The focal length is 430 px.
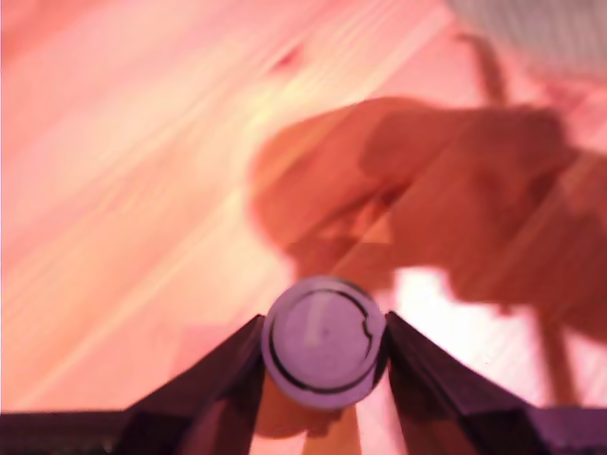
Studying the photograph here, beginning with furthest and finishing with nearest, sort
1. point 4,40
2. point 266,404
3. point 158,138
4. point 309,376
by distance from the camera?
point 4,40 > point 158,138 > point 266,404 > point 309,376

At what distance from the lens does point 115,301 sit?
168 millimetres

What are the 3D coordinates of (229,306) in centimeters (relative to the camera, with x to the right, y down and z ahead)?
(-3.3, 2.8, 16.8)

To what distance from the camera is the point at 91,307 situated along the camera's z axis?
166mm

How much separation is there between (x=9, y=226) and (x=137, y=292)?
2.50 inches

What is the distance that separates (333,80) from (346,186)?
62 millimetres

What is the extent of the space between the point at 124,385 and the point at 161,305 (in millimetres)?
31

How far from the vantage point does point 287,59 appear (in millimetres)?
222

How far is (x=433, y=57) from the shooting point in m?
0.225

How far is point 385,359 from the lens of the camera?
0.115m

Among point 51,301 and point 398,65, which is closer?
point 51,301

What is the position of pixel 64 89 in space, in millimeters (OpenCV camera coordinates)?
(-121, -71, 209)

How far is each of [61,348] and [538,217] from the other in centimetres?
19.9

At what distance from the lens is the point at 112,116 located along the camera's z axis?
0.668 ft

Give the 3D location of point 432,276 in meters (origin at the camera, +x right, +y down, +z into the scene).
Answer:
(0.049, 0.017, 0.176)

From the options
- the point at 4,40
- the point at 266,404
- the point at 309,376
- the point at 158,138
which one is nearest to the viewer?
the point at 309,376

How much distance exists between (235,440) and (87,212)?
0.128 meters

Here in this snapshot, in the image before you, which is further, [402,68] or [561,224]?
[402,68]

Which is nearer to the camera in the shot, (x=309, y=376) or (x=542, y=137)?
(x=309, y=376)

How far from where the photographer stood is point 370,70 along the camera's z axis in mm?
220

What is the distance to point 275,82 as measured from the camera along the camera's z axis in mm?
215

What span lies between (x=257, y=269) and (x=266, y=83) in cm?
9.9

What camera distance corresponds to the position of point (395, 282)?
0.174 metres
